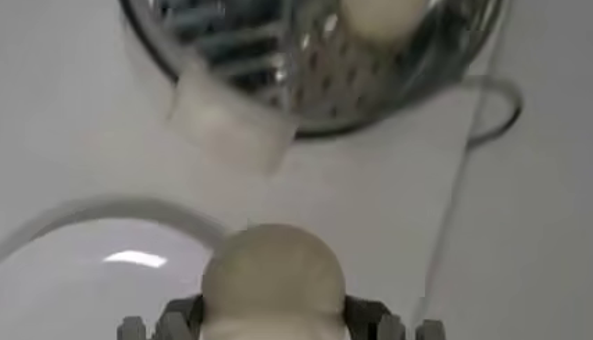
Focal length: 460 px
Prompt: quick check: the spot at (x=367, y=275) or the spot at (x=13, y=52) closer to cam?
Response: The spot at (x=13, y=52)

Prompt: Distance of the spot at (x=396, y=200) from the lens?
Response: 0.576 m

Prompt: The spot at (x=317, y=40) — depth?
Response: 0.391 m

Prompt: Which is closer: the spot at (x=492, y=61), the spot at (x=132, y=118)?
Response: The spot at (x=132, y=118)

Prompt: Can you tell if the spot at (x=311, y=200) is more than 0.2 m away from the camera?
Response: Yes

Prompt: What's the straight distance from the spot at (x=396, y=200) over to the spot at (x=311, y=200)?
Response: 0.112 m

Prompt: How far is the spot at (x=367, y=275) from the spot at (x=317, y=40)?
Response: 0.294 m

